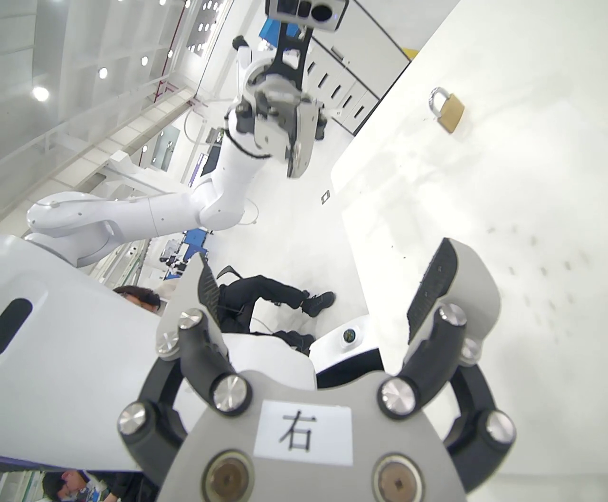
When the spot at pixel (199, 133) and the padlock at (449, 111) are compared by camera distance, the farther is the spot at pixel (199, 133).
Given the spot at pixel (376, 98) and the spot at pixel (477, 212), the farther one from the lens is the spot at pixel (376, 98).
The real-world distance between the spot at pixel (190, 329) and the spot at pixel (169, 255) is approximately 533.0 centimeters.
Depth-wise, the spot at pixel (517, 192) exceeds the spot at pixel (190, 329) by 15.4 centimeters.
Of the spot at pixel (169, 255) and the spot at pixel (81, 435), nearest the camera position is the spot at pixel (81, 435).
